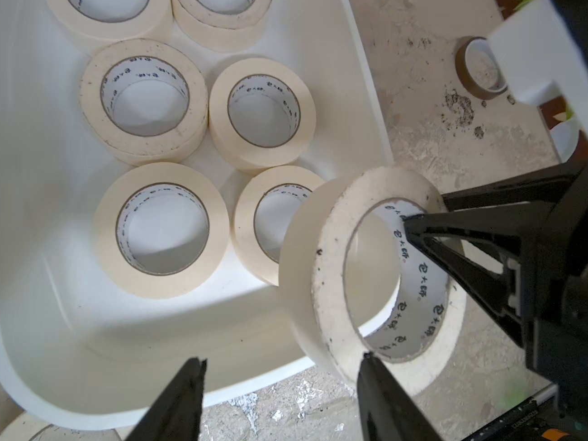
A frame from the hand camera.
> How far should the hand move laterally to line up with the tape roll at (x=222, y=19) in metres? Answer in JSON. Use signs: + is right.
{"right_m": -0.070}
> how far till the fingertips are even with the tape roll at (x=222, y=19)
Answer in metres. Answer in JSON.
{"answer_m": 0.320}
